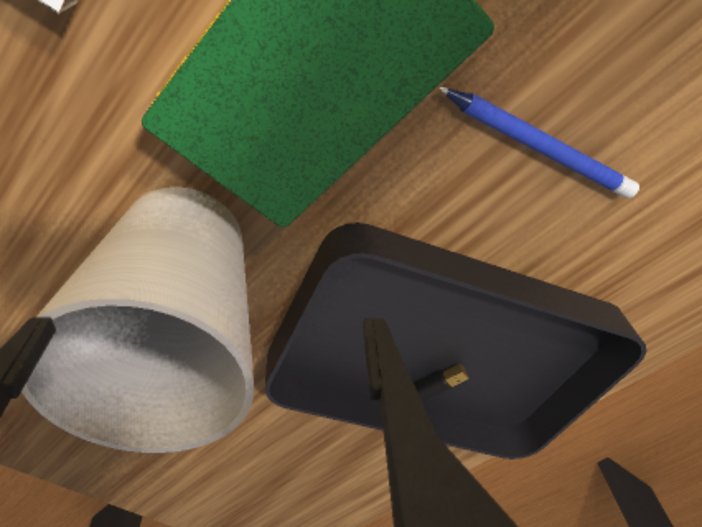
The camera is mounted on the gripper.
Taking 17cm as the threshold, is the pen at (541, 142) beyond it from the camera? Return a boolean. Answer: True
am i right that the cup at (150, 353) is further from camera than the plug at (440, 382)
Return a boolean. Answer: False
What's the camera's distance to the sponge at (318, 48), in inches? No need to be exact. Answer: Approximately 7in.
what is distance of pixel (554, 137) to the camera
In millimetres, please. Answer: It's about 235mm away.
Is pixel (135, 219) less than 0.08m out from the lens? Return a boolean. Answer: False
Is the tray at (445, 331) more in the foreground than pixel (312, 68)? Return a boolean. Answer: False
